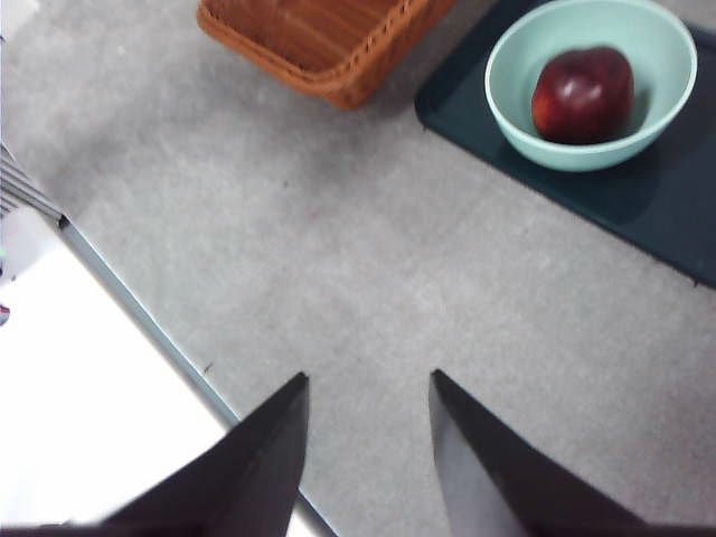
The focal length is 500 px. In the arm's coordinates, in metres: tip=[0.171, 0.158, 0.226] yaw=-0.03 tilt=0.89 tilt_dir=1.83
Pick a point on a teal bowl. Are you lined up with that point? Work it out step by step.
Teal bowl: at (640, 28)
Where the gripper would land, going straight down: (479, 468)
Gap right in the image ≈ 0.134 m
Gap up in the image ≈ 0.260 m
Image right, in the arm's axes = (cos(yaw), sin(yaw)) = (cos(-0.03), sin(-0.03)) = (1.000, -0.030)
Image up, in the arm's axes = (-sin(yaw), cos(yaw)) = (0.030, 1.000)
Move = gap right · image right + gap up · image up = 0.134 · (1.000, -0.030) + 0.260 · (0.030, 1.000) = (0.142, 0.256) m
New position = tip + move = (0.171, 0.158) + (0.142, 0.256) = (0.313, 0.414) m
Length of the move = √(0.142² + 0.256²) = 0.293 m
Lined up (within 0.02 m)? 0.293 ≥ 0.02, so no
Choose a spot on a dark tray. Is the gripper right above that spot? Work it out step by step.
Dark tray: at (655, 200)
Where the gripper would land, going straight down: (479, 468)
Gap right in the image ≈ 0.126 m
Gap up in the image ≈ 0.158 m
Image right, in the arm's axes = (cos(yaw), sin(yaw)) = (cos(-0.03), sin(-0.03)) = (1.000, -0.030)
Image up, in the arm's axes = (-sin(yaw), cos(yaw)) = (0.030, 1.000)
Move = gap right · image right + gap up · image up = 0.126 · (1.000, -0.030) + 0.158 · (0.030, 1.000) = (0.131, 0.154) m
New position = tip + move = (0.171, 0.158) + (0.131, 0.154) = (0.302, 0.312) m
Length of the move = √(0.131² + 0.154²) = 0.202 m
Lined up (within 0.02 m)? 0.202 ≥ 0.02, so no
